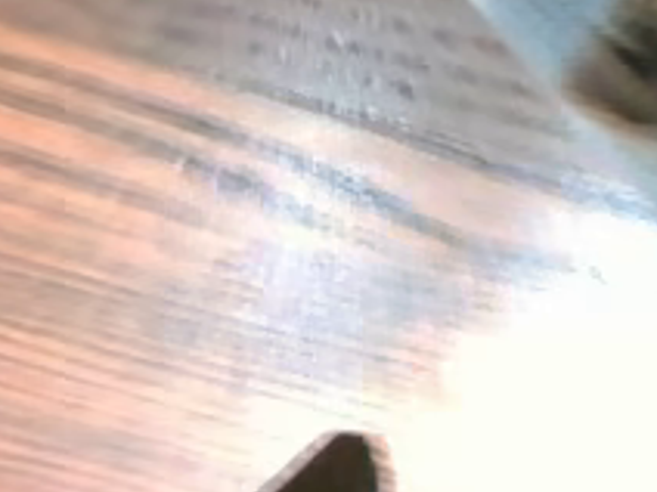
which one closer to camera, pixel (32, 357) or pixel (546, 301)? Pixel (546, 301).
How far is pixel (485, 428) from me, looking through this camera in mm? About 164 mm.
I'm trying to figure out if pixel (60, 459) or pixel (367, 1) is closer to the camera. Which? Pixel (367, 1) is nearer.
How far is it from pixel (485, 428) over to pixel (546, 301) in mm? My estimate is 29 mm.
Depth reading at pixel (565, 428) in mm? It's 160 mm away.
